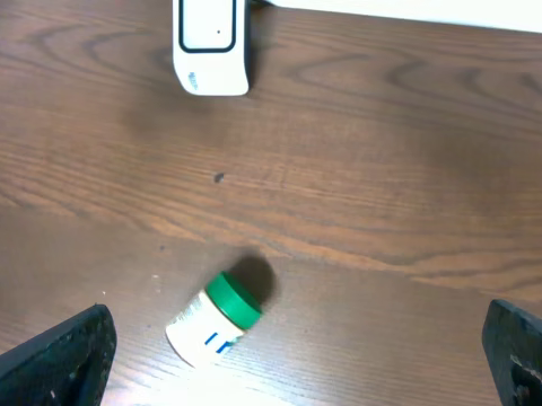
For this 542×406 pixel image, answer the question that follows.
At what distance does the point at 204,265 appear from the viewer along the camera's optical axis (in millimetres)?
452

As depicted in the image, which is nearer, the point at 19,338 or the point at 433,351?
the point at 433,351

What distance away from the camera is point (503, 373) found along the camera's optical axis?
87 mm

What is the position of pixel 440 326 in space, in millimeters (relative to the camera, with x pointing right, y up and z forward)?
(189, -138, 396)

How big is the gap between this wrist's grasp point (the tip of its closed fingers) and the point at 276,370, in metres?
0.352

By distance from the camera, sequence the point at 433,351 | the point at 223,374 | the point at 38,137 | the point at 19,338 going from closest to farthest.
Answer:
1. the point at 433,351
2. the point at 223,374
3. the point at 19,338
4. the point at 38,137

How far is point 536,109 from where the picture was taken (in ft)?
1.431

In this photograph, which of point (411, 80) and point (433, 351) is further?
point (411, 80)

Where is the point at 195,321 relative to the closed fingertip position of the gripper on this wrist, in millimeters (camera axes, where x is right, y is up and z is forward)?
(-80, -85, 278)

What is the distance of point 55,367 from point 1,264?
0.524 metres

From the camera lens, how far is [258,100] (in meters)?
0.494

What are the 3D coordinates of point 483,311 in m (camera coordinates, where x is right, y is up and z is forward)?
(0.237, -0.121, 0.393)

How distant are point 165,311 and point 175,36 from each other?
33.4 centimetres

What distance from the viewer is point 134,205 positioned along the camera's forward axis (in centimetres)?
48.4

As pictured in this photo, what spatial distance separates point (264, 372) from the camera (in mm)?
413

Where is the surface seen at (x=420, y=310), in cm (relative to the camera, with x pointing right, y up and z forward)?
(16.9, -12.2, 40.3)

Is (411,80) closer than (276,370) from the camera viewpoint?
No

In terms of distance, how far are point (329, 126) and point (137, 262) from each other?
297 mm

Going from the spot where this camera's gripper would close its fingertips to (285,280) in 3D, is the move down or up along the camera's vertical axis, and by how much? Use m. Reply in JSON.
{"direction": "down", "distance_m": 0.057}

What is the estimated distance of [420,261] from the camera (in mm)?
416

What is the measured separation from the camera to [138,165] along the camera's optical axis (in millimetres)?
497

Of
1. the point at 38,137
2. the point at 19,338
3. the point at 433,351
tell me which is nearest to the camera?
the point at 433,351

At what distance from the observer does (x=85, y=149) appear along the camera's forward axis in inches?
20.26

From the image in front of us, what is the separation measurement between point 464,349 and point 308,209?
0.233 metres

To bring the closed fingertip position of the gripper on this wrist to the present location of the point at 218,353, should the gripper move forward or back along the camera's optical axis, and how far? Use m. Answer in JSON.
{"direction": "forward", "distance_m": 0.281}

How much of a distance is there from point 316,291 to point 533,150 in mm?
315

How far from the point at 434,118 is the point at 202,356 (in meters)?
0.389
